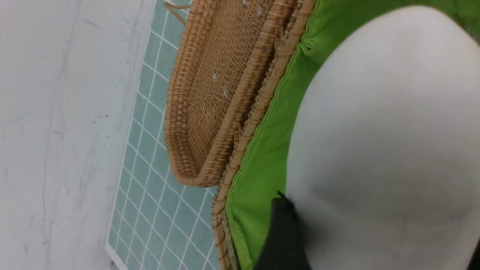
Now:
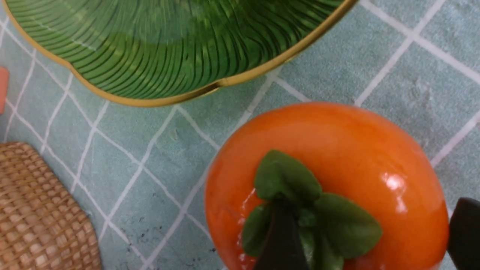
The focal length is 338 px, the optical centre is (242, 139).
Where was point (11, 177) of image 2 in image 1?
out of view
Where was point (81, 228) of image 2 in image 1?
out of view
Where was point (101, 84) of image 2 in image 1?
out of view
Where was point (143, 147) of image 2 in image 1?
out of view
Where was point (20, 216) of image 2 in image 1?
out of view
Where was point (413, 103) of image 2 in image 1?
out of view
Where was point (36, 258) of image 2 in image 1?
out of view
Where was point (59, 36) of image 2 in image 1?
out of view
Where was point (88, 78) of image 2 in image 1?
out of view
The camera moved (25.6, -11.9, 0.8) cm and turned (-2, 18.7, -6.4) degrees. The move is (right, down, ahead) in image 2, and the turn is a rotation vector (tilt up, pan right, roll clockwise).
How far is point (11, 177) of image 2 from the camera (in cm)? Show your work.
Same point in image 1: out of view, so can't triangulate
Depth by eye ~ 23.7 cm
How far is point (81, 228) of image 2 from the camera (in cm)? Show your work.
Same point in image 1: out of view, so can't triangulate
Depth by eye ~ 23.2 cm
